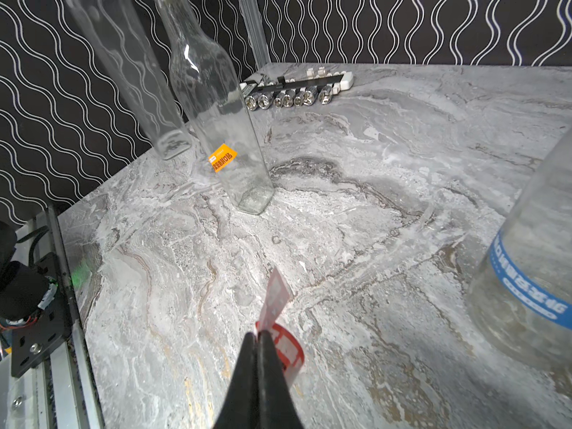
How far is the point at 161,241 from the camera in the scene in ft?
1.176

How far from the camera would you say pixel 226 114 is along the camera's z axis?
0.248 metres

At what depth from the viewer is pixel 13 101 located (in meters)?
0.411

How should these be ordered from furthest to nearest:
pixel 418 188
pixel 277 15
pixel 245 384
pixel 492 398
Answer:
1. pixel 277 15
2. pixel 418 188
3. pixel 492 398
4. pixel 245 384

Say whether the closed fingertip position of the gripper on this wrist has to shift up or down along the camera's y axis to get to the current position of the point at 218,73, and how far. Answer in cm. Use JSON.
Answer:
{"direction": "up", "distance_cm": 17.8}

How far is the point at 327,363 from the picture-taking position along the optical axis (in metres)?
0.218

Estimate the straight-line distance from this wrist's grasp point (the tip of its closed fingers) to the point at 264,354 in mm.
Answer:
17

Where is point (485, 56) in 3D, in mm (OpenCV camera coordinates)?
(361, -270, 478)

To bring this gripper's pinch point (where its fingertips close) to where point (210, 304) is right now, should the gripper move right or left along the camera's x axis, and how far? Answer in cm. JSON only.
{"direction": "left", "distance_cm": 7.9}

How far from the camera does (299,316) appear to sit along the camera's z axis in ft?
0.811

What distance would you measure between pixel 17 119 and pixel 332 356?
0.687m

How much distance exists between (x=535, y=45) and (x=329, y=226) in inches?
18.07

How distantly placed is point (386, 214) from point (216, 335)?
0.234 m

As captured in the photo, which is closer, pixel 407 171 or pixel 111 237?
pixel 407 171

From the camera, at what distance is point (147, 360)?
24.8 cm

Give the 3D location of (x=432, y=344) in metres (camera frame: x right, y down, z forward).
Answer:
(0.118, 0.099, 0.214)

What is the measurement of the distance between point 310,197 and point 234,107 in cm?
15.5

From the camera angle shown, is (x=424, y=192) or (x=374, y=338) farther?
(x=424, y=192)

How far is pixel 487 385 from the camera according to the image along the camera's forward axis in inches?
7.59

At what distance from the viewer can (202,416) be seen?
0.209 meters

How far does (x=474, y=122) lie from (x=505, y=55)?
0.203m

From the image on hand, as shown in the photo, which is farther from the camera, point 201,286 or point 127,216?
point 127,216

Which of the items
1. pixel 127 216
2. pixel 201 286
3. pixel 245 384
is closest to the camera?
pixel 245 384

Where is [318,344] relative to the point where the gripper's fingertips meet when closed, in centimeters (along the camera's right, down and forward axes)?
(3.9, 6.3, 13.3)

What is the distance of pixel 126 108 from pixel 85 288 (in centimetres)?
43.7

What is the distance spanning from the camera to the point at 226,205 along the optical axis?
0.377 meters

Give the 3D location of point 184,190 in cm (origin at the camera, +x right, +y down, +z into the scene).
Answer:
(-19.2, -4.3, 43.1)
